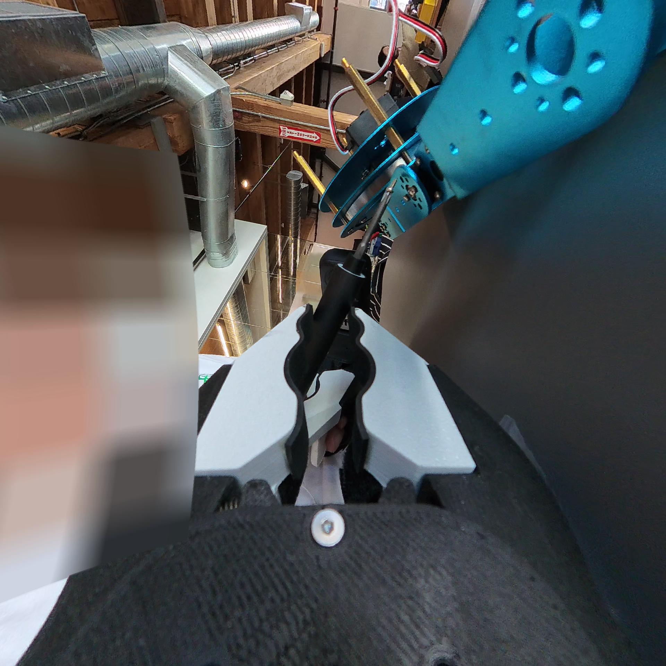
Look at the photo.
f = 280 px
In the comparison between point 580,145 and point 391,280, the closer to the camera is point 580,145.
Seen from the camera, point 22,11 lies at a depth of 4ft.
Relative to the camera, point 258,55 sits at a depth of 14ft.
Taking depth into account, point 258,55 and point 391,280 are 19ft apart.
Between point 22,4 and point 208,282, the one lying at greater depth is point 208,282.
